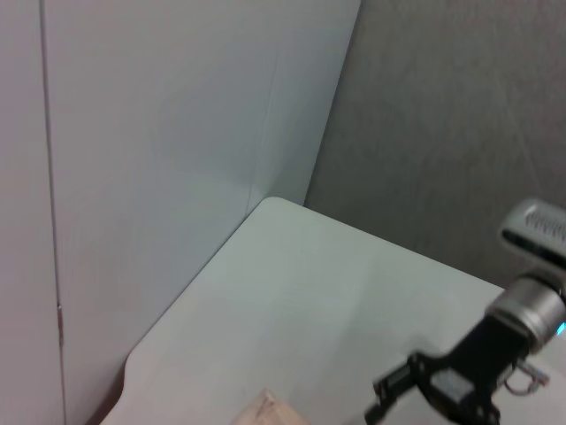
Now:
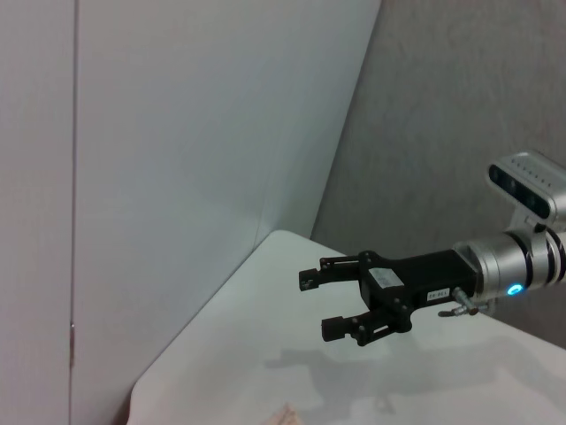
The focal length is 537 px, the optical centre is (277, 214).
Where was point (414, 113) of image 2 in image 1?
[408, 73]
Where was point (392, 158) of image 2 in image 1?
[386, 119]
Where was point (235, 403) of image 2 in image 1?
[227, 371]
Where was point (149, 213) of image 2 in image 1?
[132, 192]
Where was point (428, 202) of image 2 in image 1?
[423, 163]
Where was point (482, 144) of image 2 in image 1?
[477, 104]
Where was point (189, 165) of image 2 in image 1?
[172, 141]
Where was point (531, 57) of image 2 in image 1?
[528, 12]
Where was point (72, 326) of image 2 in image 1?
[59, 307]
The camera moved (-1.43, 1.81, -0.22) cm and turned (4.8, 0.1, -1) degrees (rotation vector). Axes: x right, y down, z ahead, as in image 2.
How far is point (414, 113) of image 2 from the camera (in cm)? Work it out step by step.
Same point in image 1: (408, 73)
Lens distortion: small
With the camera's turn undone = (408, 73) rotated by (-4.8, -0.1, 1) degrees = (407, 122)
Disparity in y = 122 - 113 = 9 px, too small to triangulate
Depth: about 101.2 cm
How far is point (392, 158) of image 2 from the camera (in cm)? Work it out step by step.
Same point in image 1: (386, 119)
Lens distortion: small
With the camera's turn undone = (386, 119) rotated by (-4.8, -0.1, 1) degrees = (385, 167)
Disparity in y = 167 - 158 = 9 px, too small to triangulate
Depth: about 106.9 cm
